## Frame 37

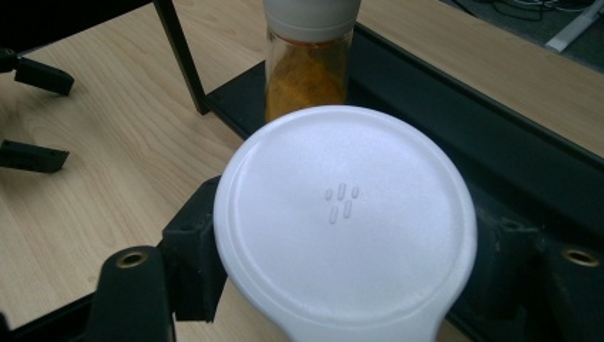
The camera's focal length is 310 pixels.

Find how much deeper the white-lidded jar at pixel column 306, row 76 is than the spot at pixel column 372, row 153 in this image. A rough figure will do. approx. 0.13 m
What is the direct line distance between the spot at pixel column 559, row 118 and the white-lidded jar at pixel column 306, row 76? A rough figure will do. approx. 0.27 m
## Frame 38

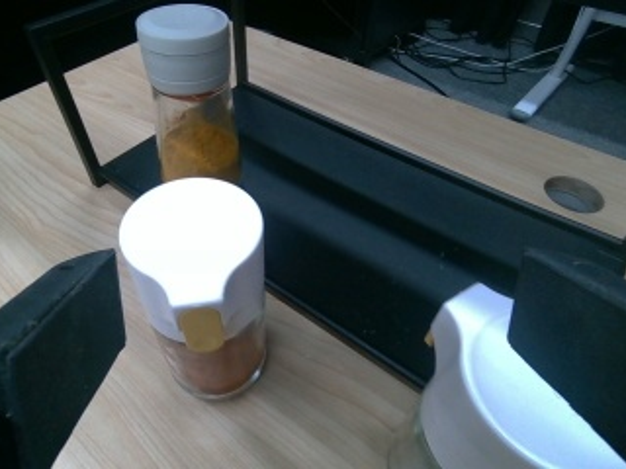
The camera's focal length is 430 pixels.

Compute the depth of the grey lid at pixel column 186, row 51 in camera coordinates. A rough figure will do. approx. 0.24 m
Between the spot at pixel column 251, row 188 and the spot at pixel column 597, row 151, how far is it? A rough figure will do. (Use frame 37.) approx. 0.36 m
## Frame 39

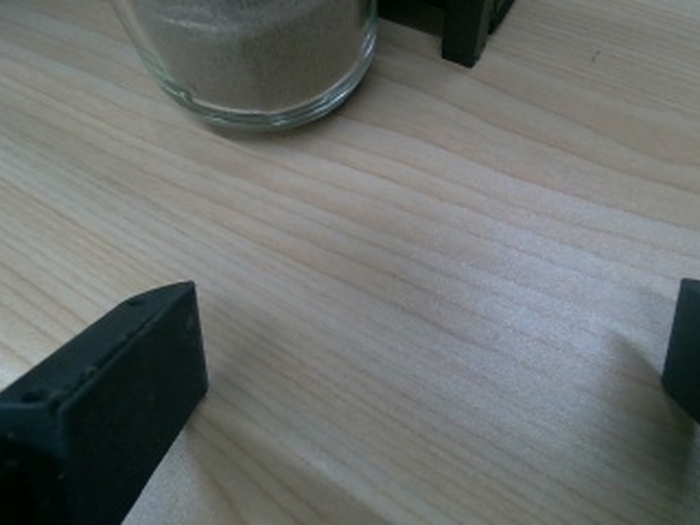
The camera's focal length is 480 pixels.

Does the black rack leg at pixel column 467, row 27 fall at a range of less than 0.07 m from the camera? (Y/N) N
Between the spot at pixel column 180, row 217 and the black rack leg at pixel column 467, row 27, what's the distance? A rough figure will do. approx. 0.09 m
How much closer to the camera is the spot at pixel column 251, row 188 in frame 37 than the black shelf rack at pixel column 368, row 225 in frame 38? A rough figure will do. 0.28 m
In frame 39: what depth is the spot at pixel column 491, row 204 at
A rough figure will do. approx. 0.11 m
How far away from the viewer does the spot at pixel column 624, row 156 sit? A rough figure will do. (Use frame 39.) approx. 0.12 m
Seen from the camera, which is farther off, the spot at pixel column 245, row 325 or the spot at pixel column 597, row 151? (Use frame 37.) the spot at pixel column 597, row 151
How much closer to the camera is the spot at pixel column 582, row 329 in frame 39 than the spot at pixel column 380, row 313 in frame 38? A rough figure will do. 0.19 m
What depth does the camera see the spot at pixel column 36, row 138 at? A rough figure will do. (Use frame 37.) approx. 0.28 m
